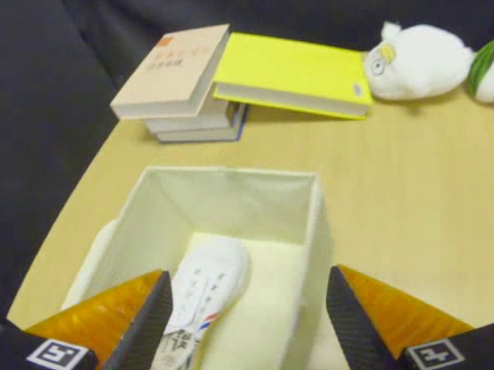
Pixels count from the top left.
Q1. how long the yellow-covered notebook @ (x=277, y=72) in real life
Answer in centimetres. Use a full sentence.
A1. Measured along its longest side, the yellow-covered notebook @ (x=277, y=72) is about 26.0 cm.

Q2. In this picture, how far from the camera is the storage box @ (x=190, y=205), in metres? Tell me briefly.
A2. The storage box @ (x=190, y=205) sits 0.364 m from the camera.

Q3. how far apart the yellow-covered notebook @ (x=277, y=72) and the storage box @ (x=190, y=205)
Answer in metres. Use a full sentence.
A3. The real-world distance between the yellow-covered notebook @ (x=277, y=72) and the storage box @ (x=190, y=205) is approximately 0.297 m.

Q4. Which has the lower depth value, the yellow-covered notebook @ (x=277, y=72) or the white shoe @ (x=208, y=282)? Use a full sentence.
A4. Of the yellow-covered notebook @ (x=277, y=72) and the white shoe @ (x=208, y=282), the camera is closer to the white shoe.

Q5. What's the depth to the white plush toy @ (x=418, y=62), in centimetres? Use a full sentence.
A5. The camera is separated from the white plush toy @ (x=418, y=62) by 48.0 cm.

